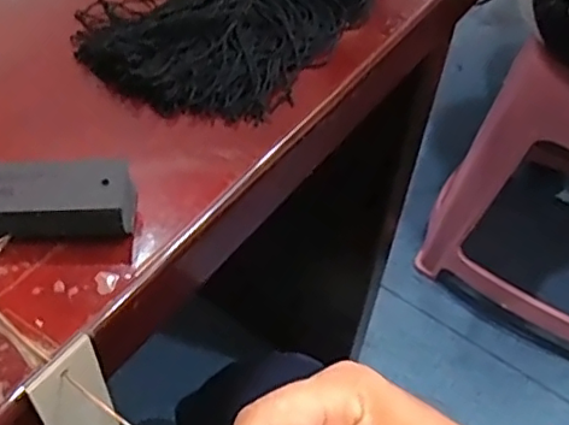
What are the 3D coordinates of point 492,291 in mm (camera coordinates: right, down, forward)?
(324, 123, 1102)

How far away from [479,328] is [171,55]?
2.875 feet

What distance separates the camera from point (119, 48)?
37.7 cm

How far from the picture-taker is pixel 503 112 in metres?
1.002

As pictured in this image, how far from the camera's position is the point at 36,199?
12.16 inches

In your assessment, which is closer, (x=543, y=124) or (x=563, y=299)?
(x=543, y=124)

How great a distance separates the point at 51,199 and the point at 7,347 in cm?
6.9

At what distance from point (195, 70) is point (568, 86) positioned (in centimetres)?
62.8

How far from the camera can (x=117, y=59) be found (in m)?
0.376

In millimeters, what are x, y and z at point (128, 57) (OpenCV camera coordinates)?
(-88, -87, 374)

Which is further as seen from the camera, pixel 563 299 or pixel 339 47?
pixel 563 299

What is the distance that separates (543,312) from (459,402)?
18.8 cm

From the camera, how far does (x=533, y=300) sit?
1.080 m

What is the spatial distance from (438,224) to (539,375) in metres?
0.281

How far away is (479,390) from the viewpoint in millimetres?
1054

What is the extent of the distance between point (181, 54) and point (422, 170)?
1.133 m

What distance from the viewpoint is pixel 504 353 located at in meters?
1.104

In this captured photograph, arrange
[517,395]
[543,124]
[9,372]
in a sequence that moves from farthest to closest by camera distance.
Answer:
[517,395] > [543,124] > [9,372]

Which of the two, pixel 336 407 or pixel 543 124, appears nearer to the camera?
pixel 336 407

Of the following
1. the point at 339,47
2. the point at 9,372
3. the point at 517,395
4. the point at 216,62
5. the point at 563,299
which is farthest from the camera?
the point at 563,299

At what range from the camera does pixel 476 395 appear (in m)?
1.050

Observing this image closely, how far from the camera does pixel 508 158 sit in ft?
3.237

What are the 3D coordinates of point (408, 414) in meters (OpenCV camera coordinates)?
(0.044, 0.072, 0.253)
